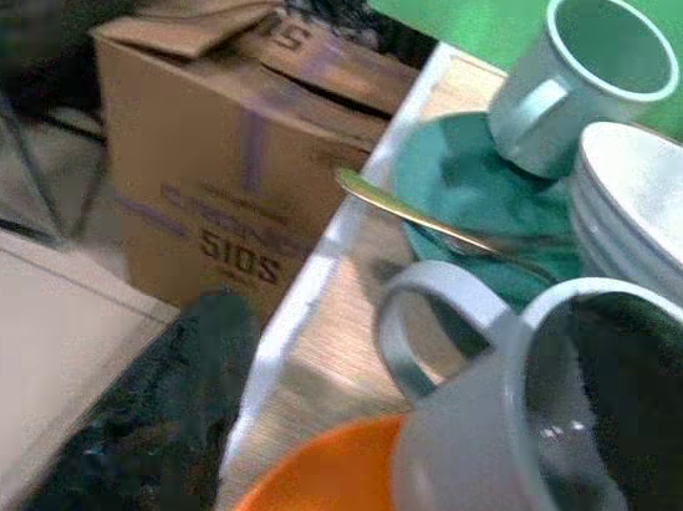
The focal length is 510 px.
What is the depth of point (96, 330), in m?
0.881
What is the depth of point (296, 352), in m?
0.217
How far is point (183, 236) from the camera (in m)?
0.825
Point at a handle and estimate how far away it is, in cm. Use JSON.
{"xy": [549, 95], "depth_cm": 25.0}
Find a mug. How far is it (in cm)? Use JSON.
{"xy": [580, 86], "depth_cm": 25.3}
